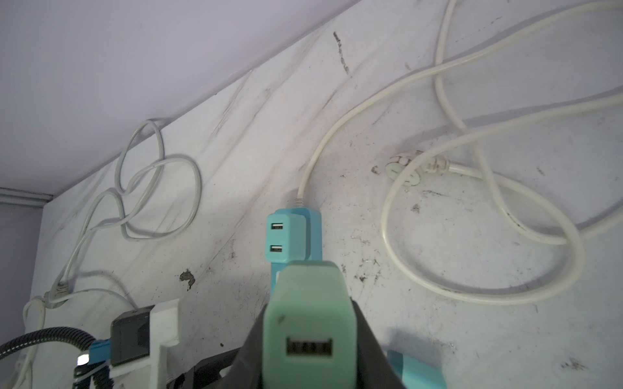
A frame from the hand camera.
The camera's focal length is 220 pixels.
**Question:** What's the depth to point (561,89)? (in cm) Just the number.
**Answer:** 19.1

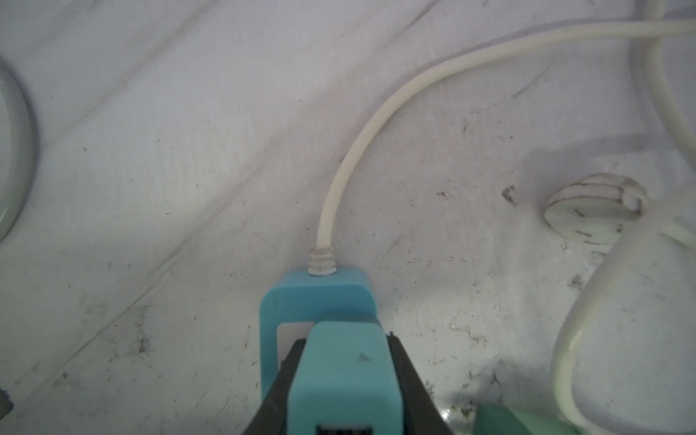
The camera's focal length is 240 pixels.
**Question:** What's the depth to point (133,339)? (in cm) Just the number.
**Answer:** 13.3

